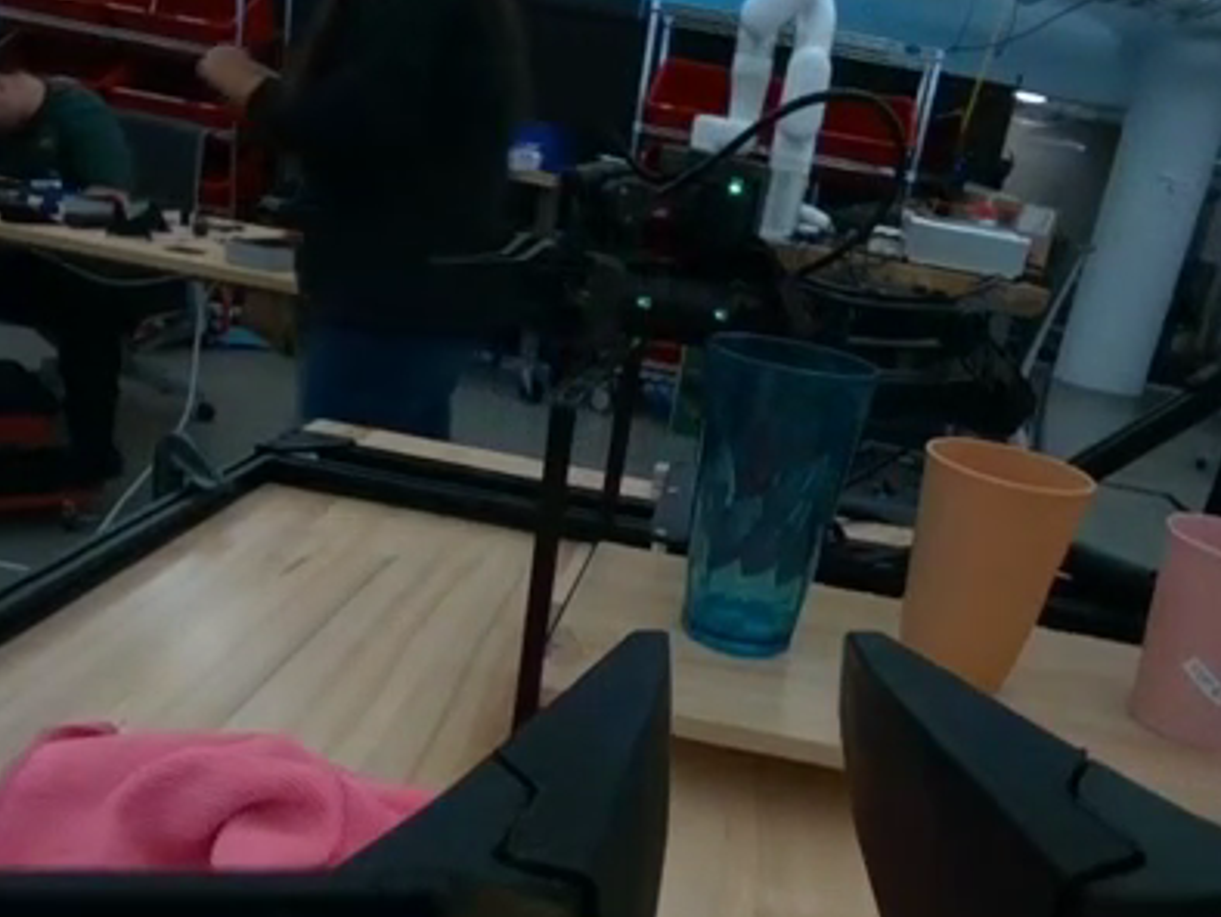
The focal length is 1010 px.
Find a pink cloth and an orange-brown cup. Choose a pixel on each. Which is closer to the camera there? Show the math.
Pink cloth: at (113, 800), depth: about 36.2 cm
Orange-brown cup: at (1008, 494), depth: about 48.4 cm
Comparison: 36.2 < 48.4
Closer: pink cloth
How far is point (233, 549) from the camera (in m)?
0.66
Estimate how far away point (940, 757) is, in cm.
7.8
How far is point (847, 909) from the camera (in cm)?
43.2
